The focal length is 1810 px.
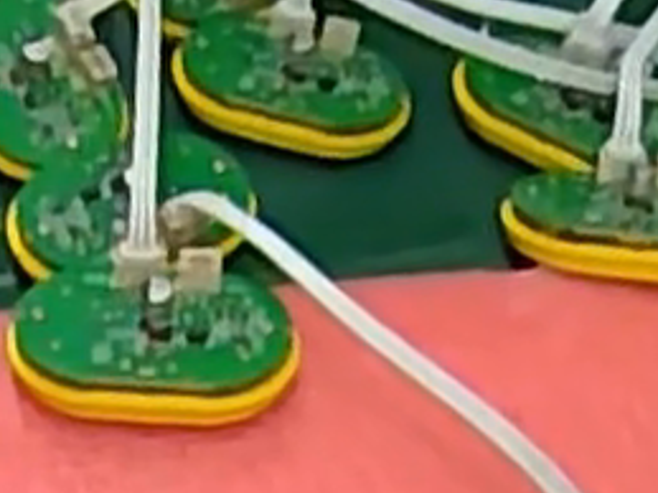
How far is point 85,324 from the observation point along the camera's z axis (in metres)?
0.346

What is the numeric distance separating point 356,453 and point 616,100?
0.386 ft

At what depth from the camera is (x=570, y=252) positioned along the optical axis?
0.386 meters

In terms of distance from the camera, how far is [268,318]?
352 millimetres

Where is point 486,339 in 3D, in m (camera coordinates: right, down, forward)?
(0.031, 0.018, 0.371)

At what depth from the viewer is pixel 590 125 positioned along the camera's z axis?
41.5 cm

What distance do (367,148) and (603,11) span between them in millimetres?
65

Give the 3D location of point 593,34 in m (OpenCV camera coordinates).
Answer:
(0.062, -0.050, 0.428)

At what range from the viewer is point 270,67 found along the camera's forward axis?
417 mm

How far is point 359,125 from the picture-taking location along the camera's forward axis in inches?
16.33

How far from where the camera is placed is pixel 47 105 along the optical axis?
40.2cm

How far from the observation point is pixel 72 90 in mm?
404

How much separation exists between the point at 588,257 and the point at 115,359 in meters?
0.105

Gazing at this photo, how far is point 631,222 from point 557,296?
0.081 ft

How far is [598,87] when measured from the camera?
418 millimetres

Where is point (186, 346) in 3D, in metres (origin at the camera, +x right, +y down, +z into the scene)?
(-0.027, 0.019, 0.344)
